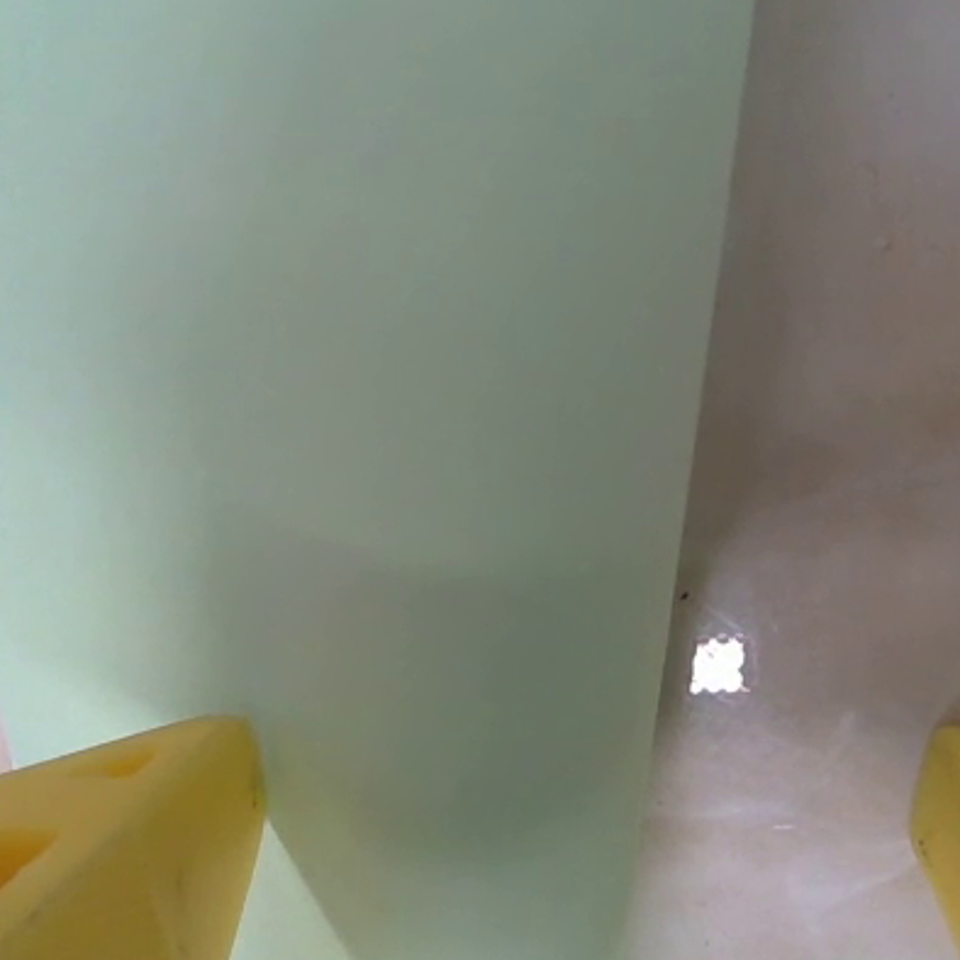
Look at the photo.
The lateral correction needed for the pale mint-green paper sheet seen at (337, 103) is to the left.
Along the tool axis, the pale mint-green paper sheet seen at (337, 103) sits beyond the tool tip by 1.5 centimetres.
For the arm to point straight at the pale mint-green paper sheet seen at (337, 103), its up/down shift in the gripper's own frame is 6.0 centimetres up.
